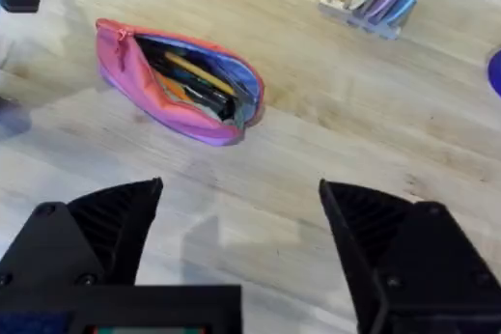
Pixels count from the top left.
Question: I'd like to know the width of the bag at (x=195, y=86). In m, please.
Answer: 0.103 metres

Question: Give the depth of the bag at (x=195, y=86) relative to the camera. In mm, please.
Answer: 458 millimetres

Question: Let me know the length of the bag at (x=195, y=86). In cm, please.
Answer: 21.8 centimetres

